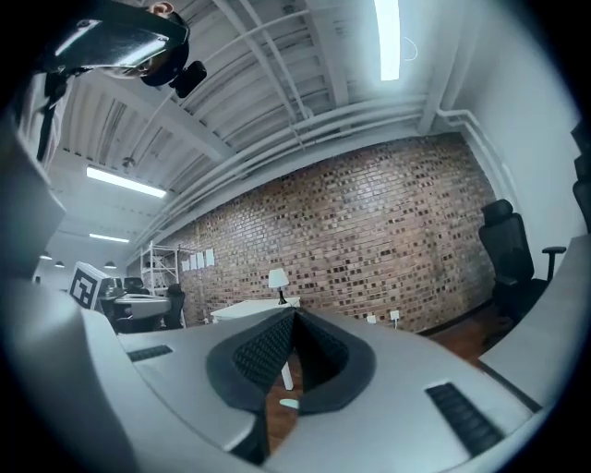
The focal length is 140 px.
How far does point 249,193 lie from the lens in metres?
1.987

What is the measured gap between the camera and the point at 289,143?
145.5cm

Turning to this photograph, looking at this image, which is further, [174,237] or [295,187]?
[174,237]

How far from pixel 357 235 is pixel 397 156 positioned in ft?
3.654

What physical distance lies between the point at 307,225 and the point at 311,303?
0.889m

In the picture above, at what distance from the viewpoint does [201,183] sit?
177.7 centimetres

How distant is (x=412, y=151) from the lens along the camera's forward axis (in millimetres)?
1253

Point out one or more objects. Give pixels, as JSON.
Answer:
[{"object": "dustpan", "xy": [289, 403]}]

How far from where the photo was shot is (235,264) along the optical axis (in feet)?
6.197

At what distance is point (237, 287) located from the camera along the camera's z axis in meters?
1.826

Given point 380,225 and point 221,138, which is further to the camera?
point 221,138

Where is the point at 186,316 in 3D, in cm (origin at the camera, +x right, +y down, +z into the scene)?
(-224.1, 169.4, 220.8)

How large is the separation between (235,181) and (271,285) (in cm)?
177.3

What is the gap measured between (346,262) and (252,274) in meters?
1.194

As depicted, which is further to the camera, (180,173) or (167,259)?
(167,259)

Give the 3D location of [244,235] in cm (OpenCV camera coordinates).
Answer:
(-71.9, 0.2, 190.6)

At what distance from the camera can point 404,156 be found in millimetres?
1286

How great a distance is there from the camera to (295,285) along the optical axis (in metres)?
1.557
